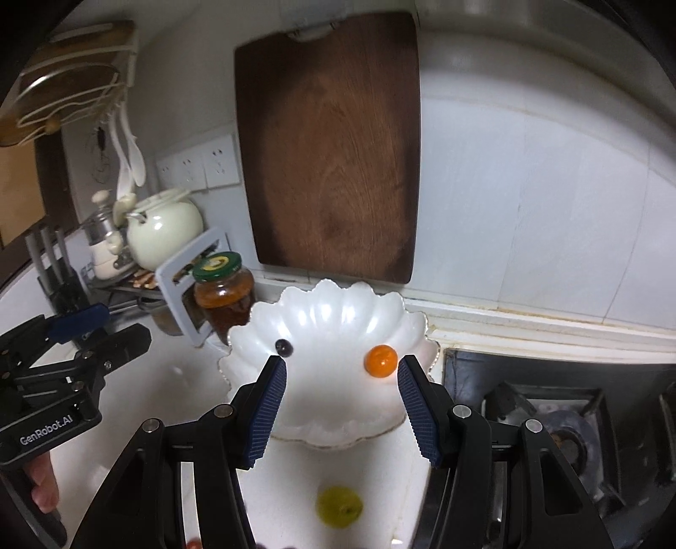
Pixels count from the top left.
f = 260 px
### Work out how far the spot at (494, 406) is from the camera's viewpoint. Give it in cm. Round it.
About 25 centimetres.

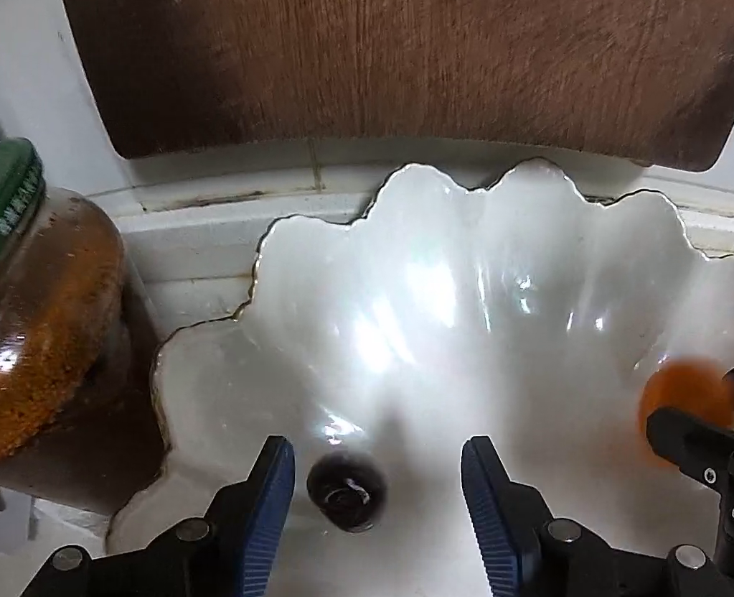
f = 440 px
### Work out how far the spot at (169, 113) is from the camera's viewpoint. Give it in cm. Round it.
About 15 centimetres.

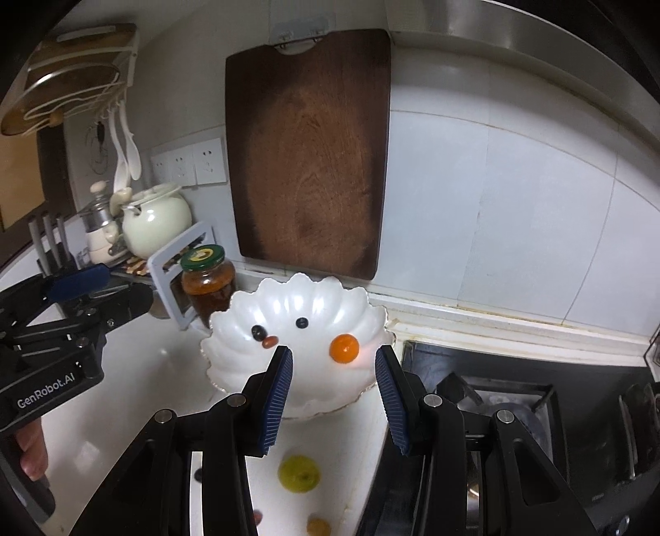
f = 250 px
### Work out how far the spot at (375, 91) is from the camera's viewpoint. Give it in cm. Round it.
About 26 centimetres.

